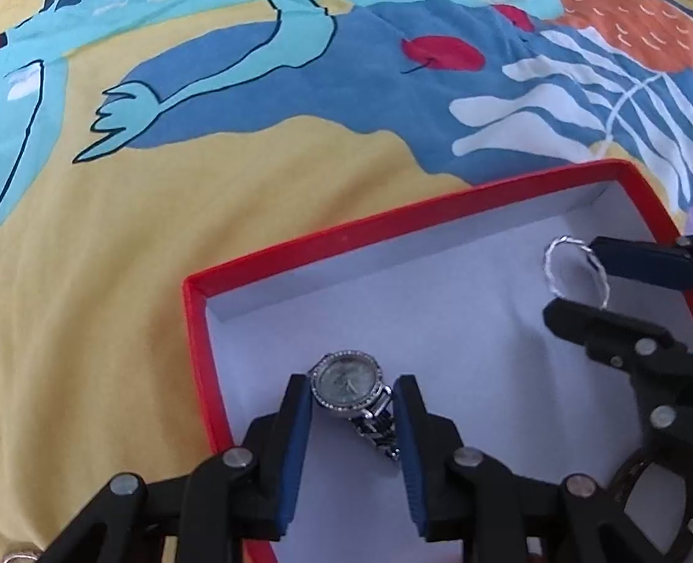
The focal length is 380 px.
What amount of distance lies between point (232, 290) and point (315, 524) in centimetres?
8.2

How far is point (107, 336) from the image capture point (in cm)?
12.7

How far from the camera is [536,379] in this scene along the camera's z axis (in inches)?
5.30

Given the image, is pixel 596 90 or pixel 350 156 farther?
pixel 596 90

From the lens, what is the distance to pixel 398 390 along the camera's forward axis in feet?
0.354

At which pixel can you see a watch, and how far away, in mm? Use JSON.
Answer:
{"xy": [347, 379], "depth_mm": 120}

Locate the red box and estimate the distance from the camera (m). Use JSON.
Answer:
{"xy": [420, 208], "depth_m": 0.121}

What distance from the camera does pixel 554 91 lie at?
0.648ft

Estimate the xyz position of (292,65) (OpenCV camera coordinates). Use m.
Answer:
(-0.034, -0.133, 0.206)

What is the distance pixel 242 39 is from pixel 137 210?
0.503ft

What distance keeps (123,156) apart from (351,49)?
15.9 cm

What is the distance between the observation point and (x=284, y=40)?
221 millimetres

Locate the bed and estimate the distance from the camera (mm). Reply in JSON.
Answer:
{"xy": [49, 273], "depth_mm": 136}

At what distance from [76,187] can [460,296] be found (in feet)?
0.643

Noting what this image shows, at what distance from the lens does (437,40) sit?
240mm

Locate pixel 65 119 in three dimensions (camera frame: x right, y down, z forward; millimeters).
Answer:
(-187, -108, 185)

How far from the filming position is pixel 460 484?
2.68 inches

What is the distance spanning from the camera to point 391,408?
0.119 metres

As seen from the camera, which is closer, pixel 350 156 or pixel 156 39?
pixel 350 156

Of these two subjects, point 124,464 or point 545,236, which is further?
point 545,236
